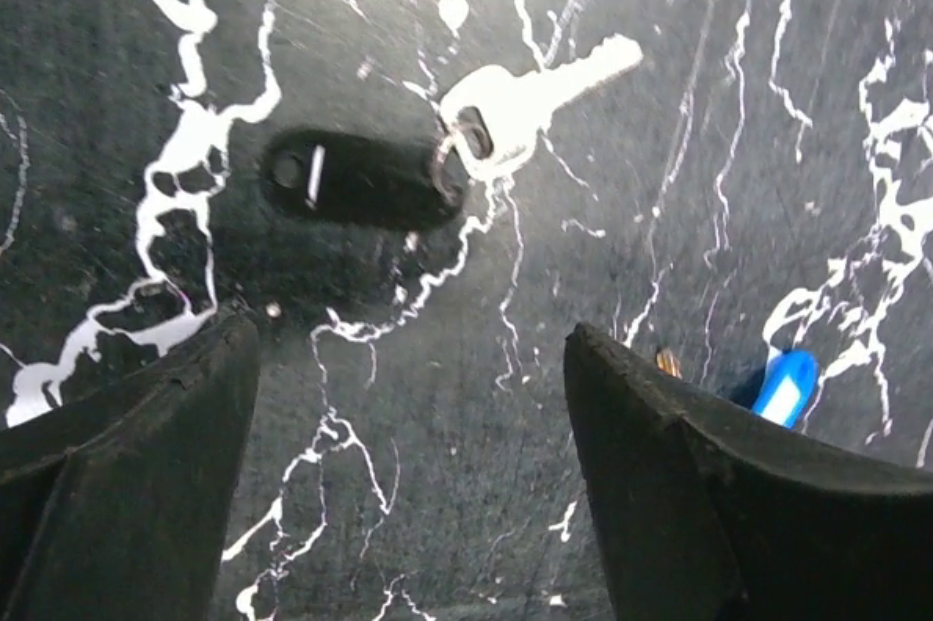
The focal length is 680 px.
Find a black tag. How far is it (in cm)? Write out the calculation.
Position in the image: (355, 176)
Edges: (260, 166), (462, 197)
Span in the image = sqrt((462 - 260)^2 + (197 - 166)^2) = 204 px
True span: about 4.9 cm
Distance from the camera = focal length * true span / span in the image = 680 * 4.9 / 204 = 16.3 cm
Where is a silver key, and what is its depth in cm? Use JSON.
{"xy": [535, 102], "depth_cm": 16.4}
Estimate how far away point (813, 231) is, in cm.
20.6
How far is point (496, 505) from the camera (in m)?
0.209
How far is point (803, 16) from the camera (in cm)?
17.8
